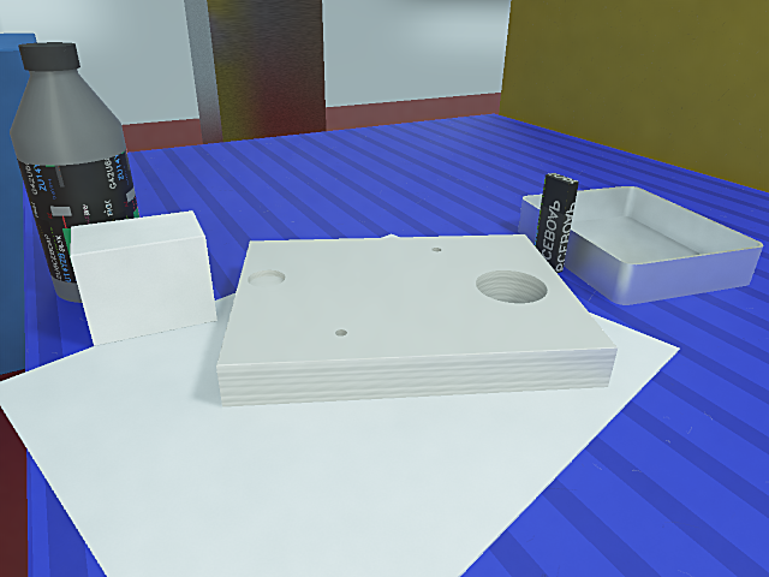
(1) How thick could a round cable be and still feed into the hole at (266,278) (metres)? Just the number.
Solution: 0.023
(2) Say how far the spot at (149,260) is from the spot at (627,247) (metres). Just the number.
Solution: 0.370
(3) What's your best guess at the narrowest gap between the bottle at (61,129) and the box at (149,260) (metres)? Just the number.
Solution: 0.014
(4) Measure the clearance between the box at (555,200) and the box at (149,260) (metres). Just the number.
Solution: 0.242
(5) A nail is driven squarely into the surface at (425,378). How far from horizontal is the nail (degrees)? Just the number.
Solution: 0
